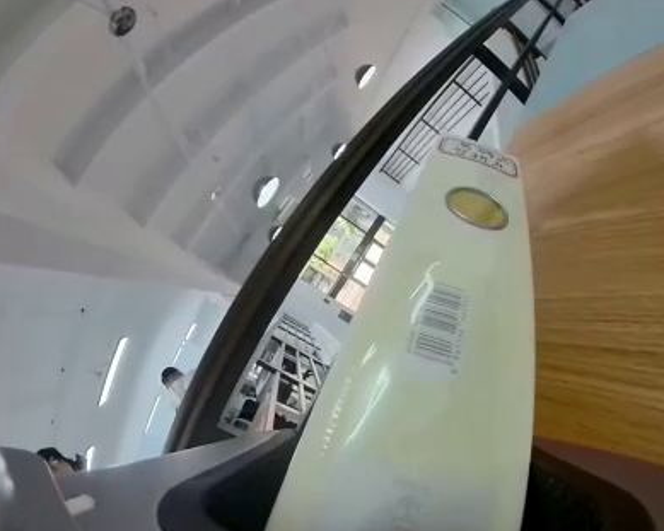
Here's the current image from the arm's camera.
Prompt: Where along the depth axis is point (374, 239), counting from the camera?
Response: Around 7.55 meters.

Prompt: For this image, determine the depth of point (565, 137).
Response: About 0.26 meters.

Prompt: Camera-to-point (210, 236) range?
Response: 5.35 meters.

